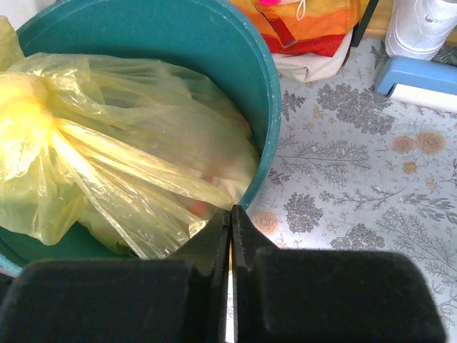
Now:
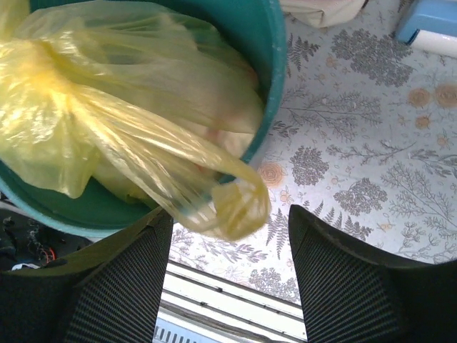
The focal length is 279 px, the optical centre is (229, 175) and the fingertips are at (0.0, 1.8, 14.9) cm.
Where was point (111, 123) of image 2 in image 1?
[94, 160]
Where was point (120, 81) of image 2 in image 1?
[115, 121]
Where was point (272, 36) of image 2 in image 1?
[266, 86]
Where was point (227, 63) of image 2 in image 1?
[220, 112]
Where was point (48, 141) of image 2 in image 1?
[22, 177]
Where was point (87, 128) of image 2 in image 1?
[66, 164]
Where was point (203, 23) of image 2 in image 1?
[198, 74]
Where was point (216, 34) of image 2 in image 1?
[210, 85]
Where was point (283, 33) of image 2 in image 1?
[277, 82]
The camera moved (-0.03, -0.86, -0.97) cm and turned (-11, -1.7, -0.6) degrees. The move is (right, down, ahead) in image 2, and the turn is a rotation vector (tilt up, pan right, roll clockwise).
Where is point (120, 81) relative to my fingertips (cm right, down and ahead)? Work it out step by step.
Same point in image 1: (115, 121)
Lens distortion: small
Without the rotation = (115, 121) rotated by (11, 1.7, 0.6) degrees = (119, 62)
Disparity in y = 62 − 81 = -19 px
Pixels from centre = 62 − 175 = -113 px
Depth = (focal length × move down − pixels from centre × move ahead) ÷ disparity = (279 × (-0.86) − (-113) × (-0.97)) ÷ (-19) = (-239.94 − 109.61) ÷ (-19) = -349.55 ÷ (-19) = 18.4 cm
Right of the camera = (x − centre x) × depth ÷ focal length = (120 − 229) × 18.4 ÷ 279 = -7.2 cm
Down from the camera = (y − centre y) × depth ÷ focal length = (81 − 175) × 18.4 ÷ 279 = -6.2 cm
Offset = (right, down, depth) − fingertips = (-7.2, -6.2, 18.4) − (0.0, 1.8, 14.9) = (-7.2, -8.0, 3.5) cm
Between the fingers? no
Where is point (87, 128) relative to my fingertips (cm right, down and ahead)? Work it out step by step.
Same point in image 1: (66, 164)
Lens distortion: small
Without the rotation = (66, 164) rotated by (11, 1.7, 0.6) degrees = (73, 108)
Disparity in y = 108 − 128 = -20 px
Pixels from centre = 108 − 175 = -67 px
Depth = (focal length × move down − pixels from centre × move ahead) ÷ disparity = (279 × (-0.86) − (-67) × (-0.97)) ÷ (-20) = (-239.94 − 64.99) ÷ (-20) = -304.93 ÷ (-20) = 15.2 cm
Right of the camera = (x − centre x) × depth ÷ focal length = (87 − 229) × 15.2 ÷ 279 = -7.7 cm
Down from the camera = (y − centre y) × depth ÷ focal length = (128 − 175) × 15.2 ÷ 279 = -2.6 cm
Offset = (right, down, depth) − fingertips = (-7.7, -2.6, 15.2) − (0.0, 1.8, 14.9) = (-7.7, -4.4, 0.3) cm
Between the fingers? no
